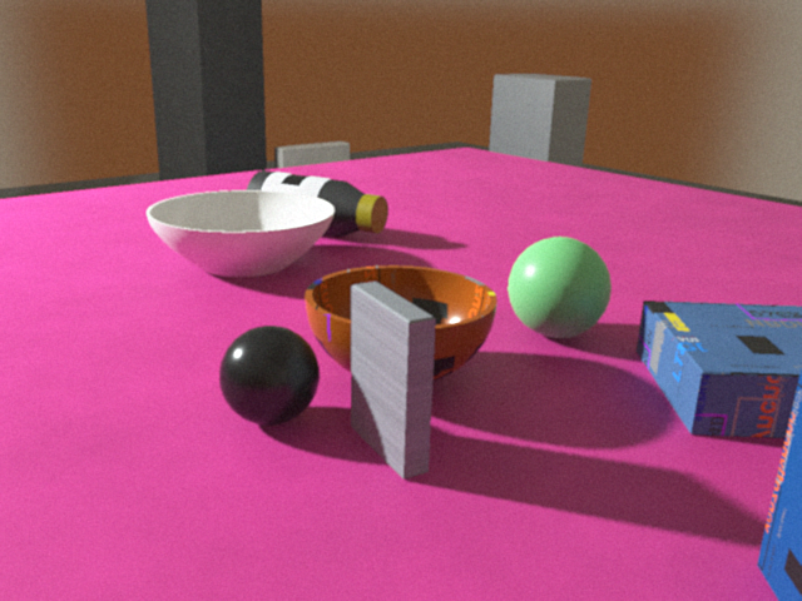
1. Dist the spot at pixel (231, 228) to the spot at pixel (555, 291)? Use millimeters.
285
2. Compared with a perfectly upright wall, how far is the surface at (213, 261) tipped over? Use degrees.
45
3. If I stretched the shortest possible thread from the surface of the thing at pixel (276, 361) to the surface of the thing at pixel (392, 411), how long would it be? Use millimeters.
14
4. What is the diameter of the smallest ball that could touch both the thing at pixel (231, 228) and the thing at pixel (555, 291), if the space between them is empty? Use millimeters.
142
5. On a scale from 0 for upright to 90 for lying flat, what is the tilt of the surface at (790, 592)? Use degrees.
0
